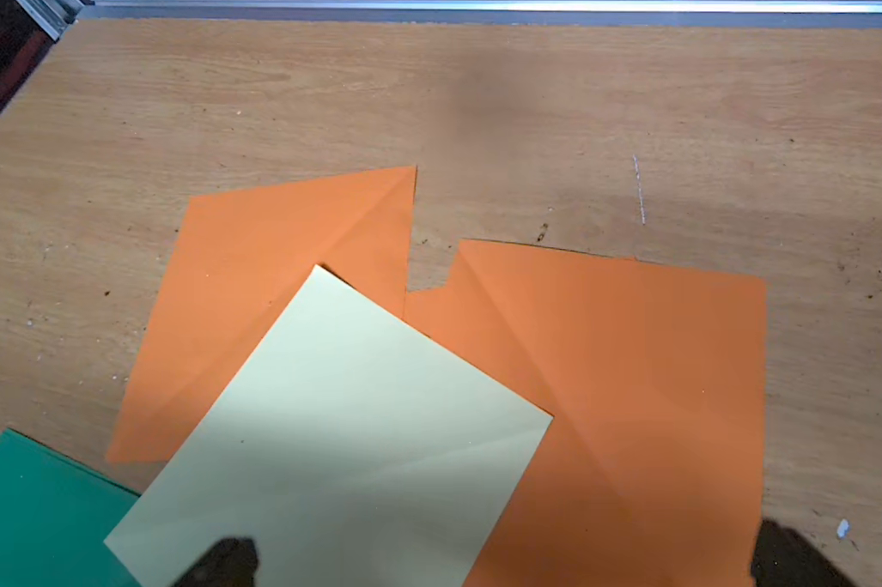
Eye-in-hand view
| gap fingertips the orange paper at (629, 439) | 22.5 centimeters |
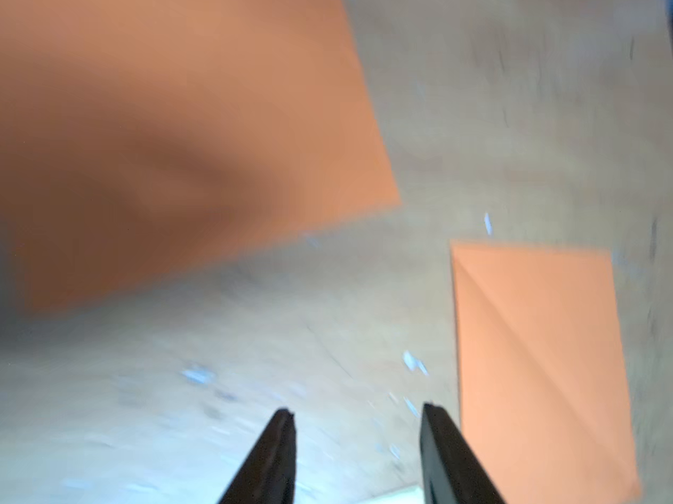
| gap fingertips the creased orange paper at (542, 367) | 23.5 centimeters |
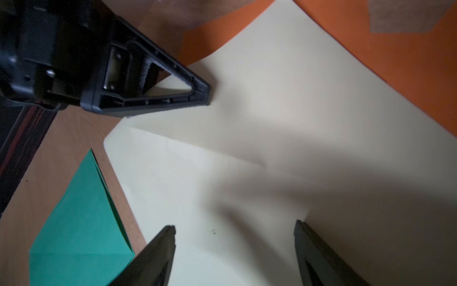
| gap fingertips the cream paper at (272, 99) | 9.1 centimeters |
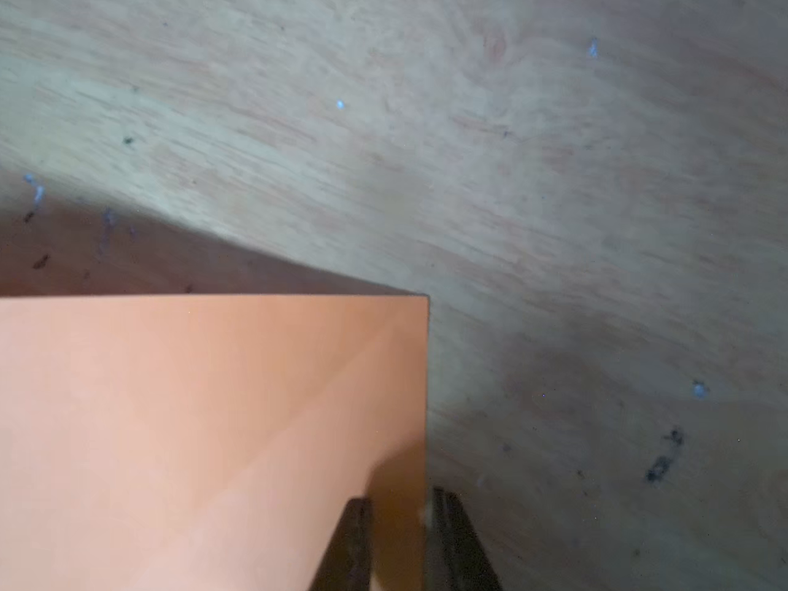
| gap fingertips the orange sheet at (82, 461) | 7.3 centimeters |
